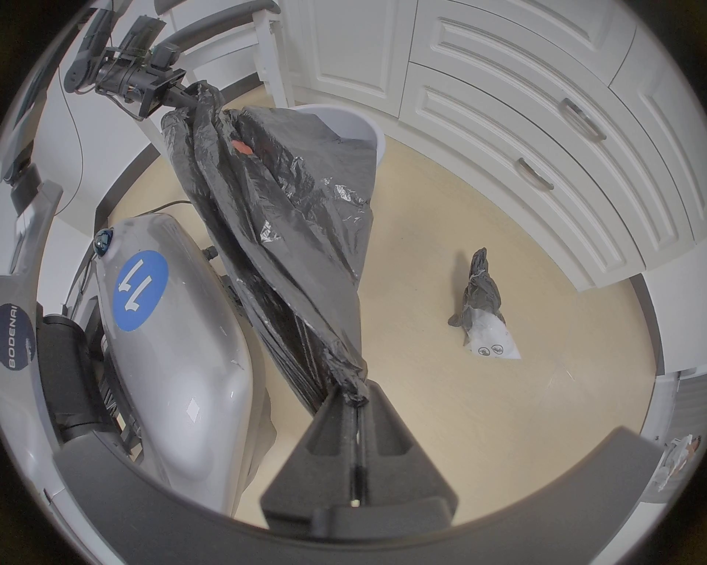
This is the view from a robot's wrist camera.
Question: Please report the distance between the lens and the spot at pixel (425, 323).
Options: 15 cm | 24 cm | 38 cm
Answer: 38 cm

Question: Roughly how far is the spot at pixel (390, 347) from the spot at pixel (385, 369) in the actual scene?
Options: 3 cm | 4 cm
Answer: 4 cm

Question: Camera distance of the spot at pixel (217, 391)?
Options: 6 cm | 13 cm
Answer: 13 cm

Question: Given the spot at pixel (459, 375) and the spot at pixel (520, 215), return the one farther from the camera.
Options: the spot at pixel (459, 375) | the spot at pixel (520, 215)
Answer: the spot at pixel (520, 215)

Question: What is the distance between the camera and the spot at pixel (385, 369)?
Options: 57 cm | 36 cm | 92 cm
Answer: 36 cm

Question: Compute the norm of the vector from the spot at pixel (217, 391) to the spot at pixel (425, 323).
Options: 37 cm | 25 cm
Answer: 37 cm

